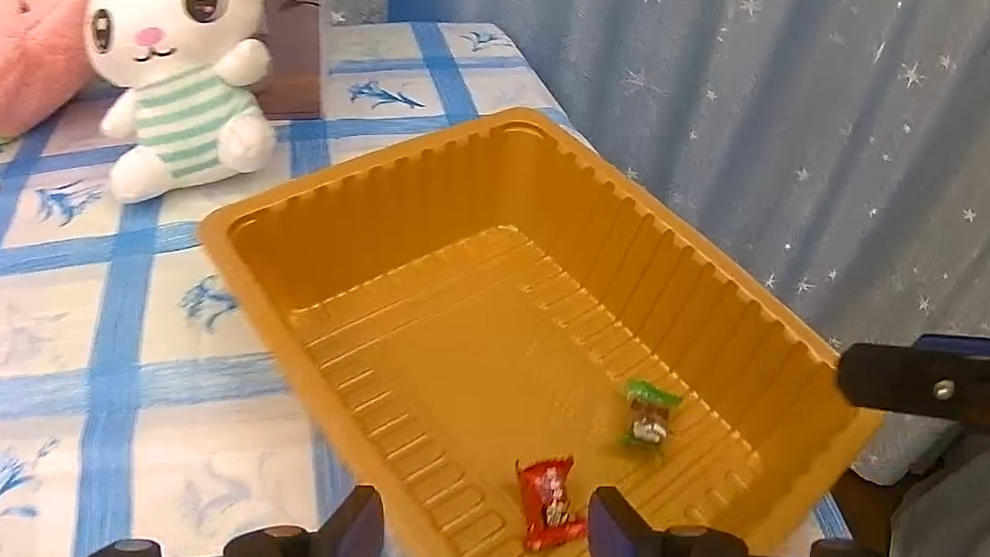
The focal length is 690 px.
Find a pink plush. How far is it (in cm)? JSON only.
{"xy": [15, 62], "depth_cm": 38.7}
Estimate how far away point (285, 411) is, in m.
0.323
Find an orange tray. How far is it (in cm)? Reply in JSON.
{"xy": [690, 255], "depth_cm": 34.0}
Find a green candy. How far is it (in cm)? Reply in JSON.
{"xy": [648, 411], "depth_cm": 32.6}
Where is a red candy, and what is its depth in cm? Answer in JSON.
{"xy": [549, 503], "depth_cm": 28.7}
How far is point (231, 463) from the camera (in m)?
0.301
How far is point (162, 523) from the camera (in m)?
0.275
